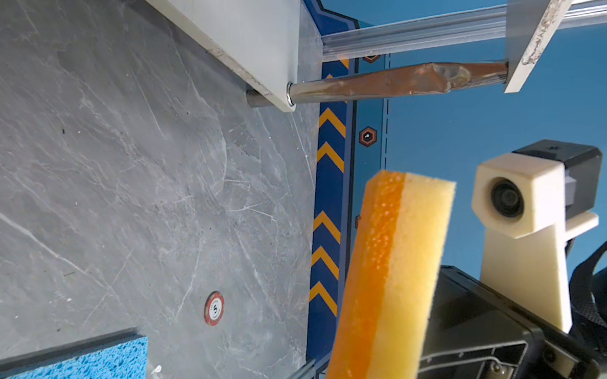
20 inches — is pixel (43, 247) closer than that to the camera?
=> yes
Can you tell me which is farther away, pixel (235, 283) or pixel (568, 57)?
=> pixel (568, 57)
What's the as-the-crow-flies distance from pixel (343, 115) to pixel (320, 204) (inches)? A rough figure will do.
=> 9
